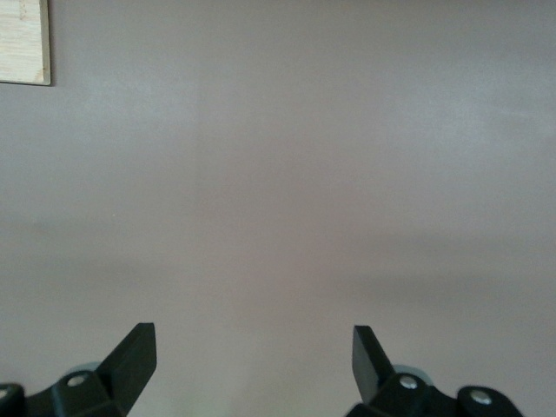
Input: Depth to the spot at pixel [341, 285], please. A rough figure will do.
Output: Roughly 58 cm
Input: The spot at pixel [176, 201] — depth? A rough figure will do.
Output: Roughly 56 cm
Input: the spot at pixel [365, 261] or the spot at pixel [105, 395] nearer to camera
Output: The spot at pixel [105, 395]
